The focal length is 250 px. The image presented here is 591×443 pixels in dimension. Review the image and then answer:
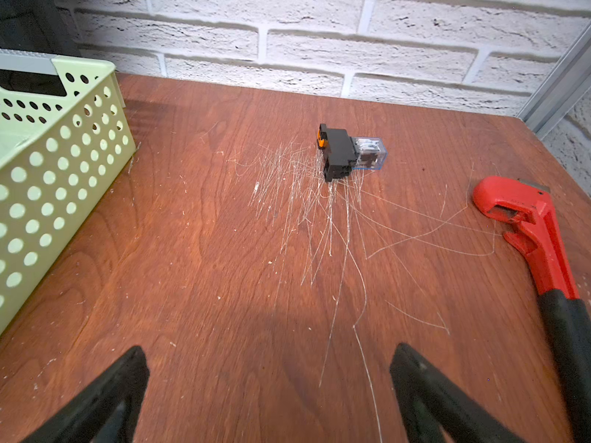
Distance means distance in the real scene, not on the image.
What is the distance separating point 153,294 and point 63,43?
337 millimetres

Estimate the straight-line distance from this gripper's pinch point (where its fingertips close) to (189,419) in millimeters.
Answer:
84

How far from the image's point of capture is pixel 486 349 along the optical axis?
0.582 ft

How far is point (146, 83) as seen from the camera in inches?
13.96

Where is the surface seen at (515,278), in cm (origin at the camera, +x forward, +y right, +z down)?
(21.4, 17.2, 4.2)

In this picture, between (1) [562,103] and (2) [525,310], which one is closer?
(2) [525,310]

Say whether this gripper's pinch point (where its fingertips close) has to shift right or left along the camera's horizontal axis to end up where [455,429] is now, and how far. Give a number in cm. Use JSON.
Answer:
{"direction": "right", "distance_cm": 5.0}

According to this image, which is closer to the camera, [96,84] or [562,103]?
[96,84]

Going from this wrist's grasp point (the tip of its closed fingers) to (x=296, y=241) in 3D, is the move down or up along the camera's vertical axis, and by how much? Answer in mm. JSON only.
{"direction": "up", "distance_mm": 34}

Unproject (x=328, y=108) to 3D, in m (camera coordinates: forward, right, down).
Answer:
(0.347, 0.043, -0.145)

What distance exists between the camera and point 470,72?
388 millimetres

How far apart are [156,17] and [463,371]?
528 mm

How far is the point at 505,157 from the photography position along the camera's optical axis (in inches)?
12.49

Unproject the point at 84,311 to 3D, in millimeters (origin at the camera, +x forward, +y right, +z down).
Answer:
(159, -147, 58)

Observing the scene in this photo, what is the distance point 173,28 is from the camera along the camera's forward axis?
36.4cm

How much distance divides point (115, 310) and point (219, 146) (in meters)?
0.184

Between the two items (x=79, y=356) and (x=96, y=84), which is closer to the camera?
(x=79, y=356)

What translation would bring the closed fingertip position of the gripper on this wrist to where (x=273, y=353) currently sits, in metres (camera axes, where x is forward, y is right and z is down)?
(0.064, -0.007, 0.029)

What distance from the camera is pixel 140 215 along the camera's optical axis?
8.29 inches

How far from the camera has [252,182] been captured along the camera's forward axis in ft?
0.818

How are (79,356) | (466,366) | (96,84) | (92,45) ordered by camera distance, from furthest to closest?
(92,45), (96,84), (466,366), (79,356)

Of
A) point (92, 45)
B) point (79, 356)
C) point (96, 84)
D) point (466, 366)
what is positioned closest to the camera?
point (79, 356)

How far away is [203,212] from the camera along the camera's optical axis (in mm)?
221

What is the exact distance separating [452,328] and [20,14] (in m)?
0.489

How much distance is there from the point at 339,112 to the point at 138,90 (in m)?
0.291

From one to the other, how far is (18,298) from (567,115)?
0.641 m

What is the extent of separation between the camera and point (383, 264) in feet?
0.682
